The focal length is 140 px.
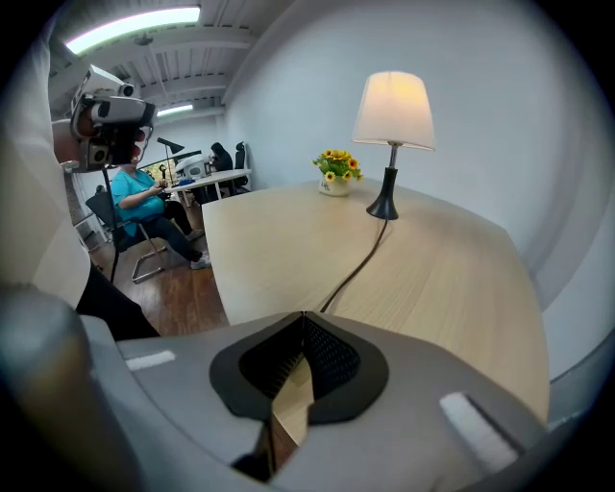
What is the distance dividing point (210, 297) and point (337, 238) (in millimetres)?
1096

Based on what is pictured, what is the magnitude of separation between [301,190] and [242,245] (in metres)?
0.400

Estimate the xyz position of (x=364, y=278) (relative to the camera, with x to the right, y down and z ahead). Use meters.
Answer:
(0.083, 0.052, 0.201)

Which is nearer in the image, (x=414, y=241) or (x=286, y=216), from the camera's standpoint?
(x=414, y=241)

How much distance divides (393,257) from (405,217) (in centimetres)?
21.5

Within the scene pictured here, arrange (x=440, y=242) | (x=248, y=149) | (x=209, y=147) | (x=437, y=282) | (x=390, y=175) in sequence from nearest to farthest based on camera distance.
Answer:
(x=437, y=282) < (x=440, y=242) < (x=390, y=175) < (x=248, y=149) < (x=209, y=147)

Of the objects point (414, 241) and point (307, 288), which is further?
point (414, 241)

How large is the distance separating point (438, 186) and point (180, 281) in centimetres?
197.9

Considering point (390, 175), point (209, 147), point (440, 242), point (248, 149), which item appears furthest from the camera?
point (209, 147)

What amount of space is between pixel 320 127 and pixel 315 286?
1306 millimetres

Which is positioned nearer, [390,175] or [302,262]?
[302,262]

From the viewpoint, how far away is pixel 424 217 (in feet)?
1.244

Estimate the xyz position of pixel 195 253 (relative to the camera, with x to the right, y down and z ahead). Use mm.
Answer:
(-1025, 93, 1127)

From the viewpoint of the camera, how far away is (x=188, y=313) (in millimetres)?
795

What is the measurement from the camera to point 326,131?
3.228 feet

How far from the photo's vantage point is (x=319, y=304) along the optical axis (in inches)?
6.72

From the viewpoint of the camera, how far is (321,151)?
1113mm

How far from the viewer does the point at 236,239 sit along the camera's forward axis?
0.946 ft

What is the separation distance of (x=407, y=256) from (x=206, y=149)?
17.618 ft

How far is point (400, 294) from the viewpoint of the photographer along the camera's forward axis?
0.173 metres

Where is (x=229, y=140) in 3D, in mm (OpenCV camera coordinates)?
(-2085, -2705, 3086)

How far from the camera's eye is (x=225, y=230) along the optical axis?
0.323 m

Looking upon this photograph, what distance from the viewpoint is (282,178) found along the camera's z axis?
1753 millimetres
